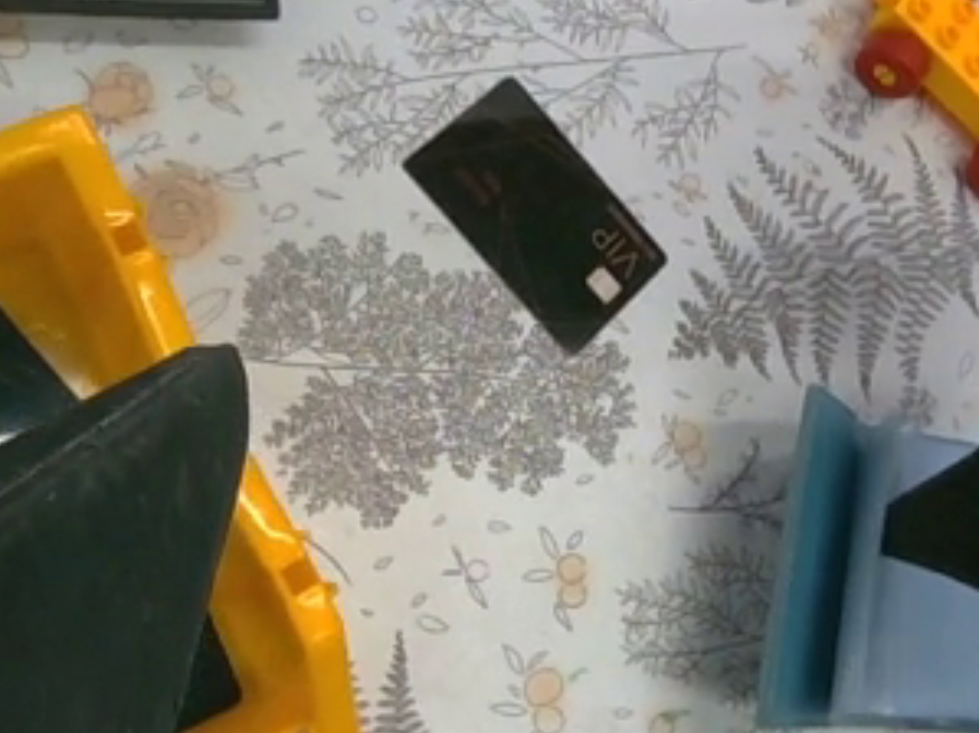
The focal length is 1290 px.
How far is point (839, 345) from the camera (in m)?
0.476
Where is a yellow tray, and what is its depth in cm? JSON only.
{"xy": [21, 217], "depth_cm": 33.0}
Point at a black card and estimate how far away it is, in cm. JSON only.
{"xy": [502, 168], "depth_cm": 43.3}
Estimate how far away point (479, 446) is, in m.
0.405
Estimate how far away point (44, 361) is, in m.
0.347
